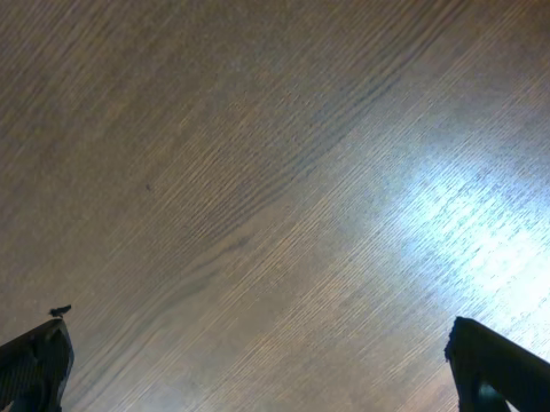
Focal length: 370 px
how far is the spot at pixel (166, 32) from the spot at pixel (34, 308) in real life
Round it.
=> About 23 cm.
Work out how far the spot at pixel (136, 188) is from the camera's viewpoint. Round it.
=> About 27 cm.
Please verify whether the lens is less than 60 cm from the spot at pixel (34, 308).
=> Yes.
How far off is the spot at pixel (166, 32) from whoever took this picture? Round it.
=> About 25 cm.
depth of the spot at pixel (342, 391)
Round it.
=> About 34 cm.
